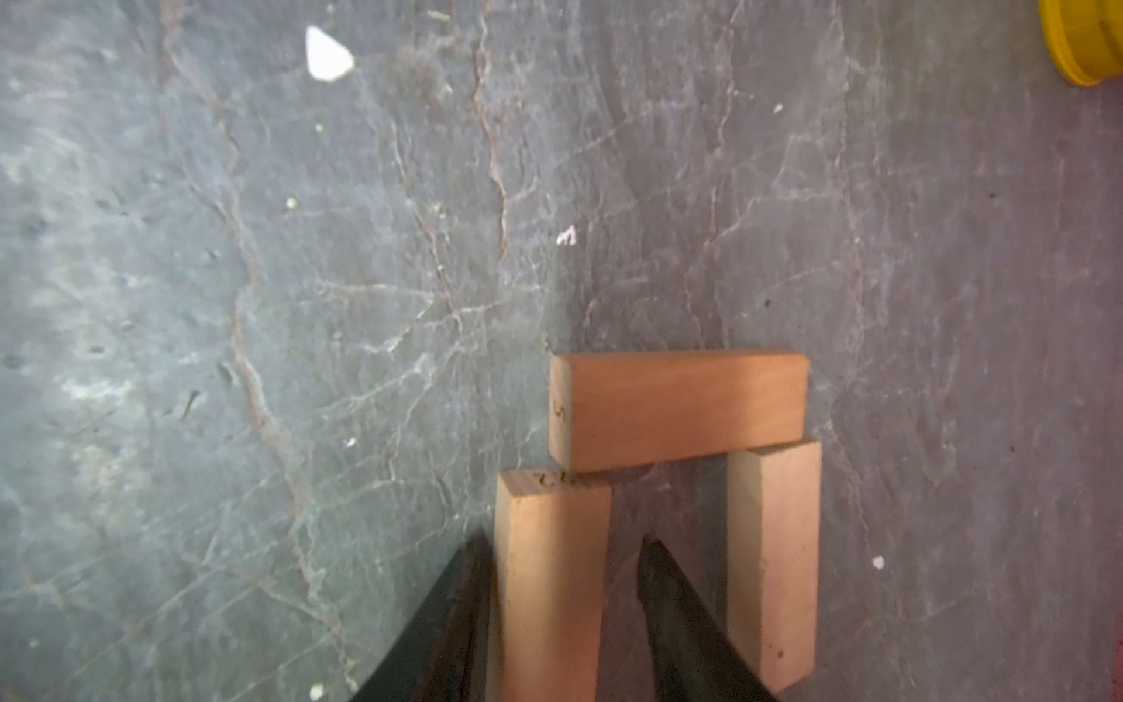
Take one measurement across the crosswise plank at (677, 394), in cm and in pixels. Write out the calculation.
True size ≈ 2.6 cm
Opposite edges: (676, 351), (680, 458)
Size in pixels = √((680 − 676)² + (458 − 351)²) = 107 px
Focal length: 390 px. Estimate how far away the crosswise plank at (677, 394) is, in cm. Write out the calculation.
Distance = focal length × true size / size in pixels = 390 × 2.6 / 107 = 9.5 cm
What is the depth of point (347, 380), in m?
0.086
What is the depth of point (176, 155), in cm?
7.2
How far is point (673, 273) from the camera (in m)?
0.114
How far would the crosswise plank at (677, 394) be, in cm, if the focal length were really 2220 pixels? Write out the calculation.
Distance = focal length × true size / size in pixels = 2220 × 2.6 / 107 = 53.9 cm
